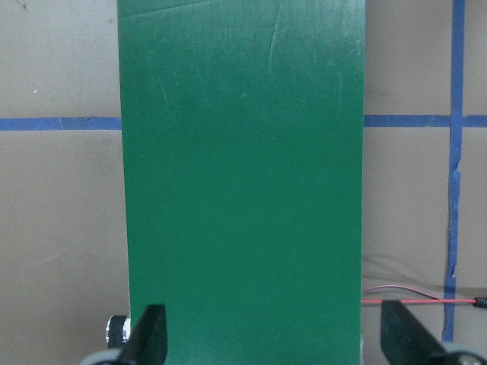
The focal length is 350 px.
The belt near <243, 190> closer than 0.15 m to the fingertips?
yes
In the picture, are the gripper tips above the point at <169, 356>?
yes
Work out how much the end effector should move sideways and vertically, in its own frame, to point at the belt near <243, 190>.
left: 0.013 m; up: 0.046 m
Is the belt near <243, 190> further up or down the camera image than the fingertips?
up
